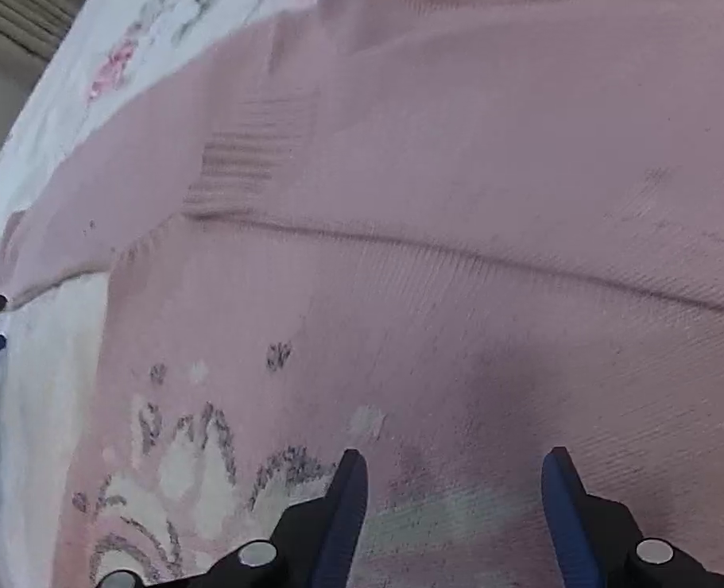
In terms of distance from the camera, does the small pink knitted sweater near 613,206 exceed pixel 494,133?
nope
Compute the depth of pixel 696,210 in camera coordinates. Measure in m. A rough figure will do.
0.12
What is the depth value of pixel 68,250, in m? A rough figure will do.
0.36
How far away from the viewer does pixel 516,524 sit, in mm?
128
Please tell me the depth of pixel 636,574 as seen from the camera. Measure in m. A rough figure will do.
0.06
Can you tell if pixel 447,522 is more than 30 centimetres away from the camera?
nope
